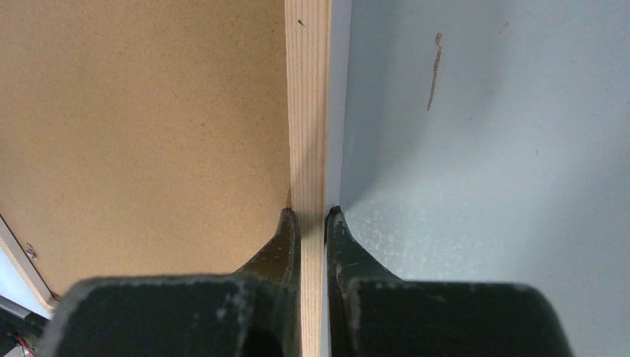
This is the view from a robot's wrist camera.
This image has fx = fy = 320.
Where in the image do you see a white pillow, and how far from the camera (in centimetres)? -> can't see any white pillow
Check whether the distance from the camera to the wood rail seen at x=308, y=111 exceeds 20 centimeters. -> no
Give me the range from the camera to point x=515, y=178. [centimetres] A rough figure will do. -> 12
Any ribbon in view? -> no
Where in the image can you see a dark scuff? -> x=434, y=71
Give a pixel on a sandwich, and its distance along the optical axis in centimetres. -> no sandwich visible
